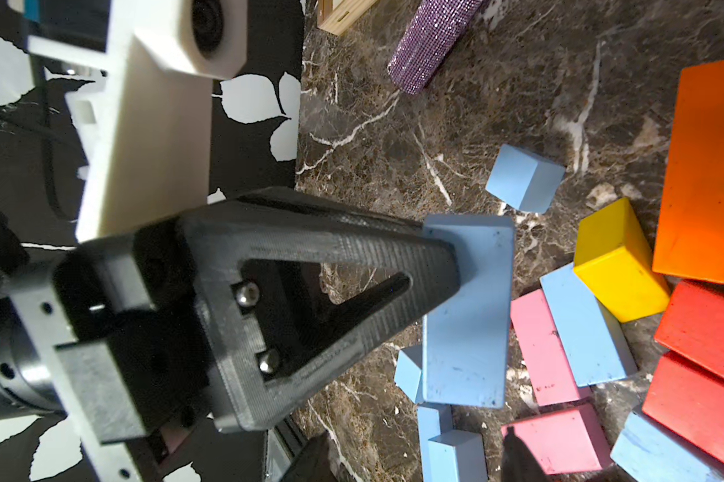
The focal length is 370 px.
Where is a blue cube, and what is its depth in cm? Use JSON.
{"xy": [524, 178], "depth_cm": 22.1}
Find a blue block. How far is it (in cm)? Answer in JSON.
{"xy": [466, 327], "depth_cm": 10.9}
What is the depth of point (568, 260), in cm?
22.8
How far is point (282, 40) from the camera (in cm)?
61.1
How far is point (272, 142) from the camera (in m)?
0.614
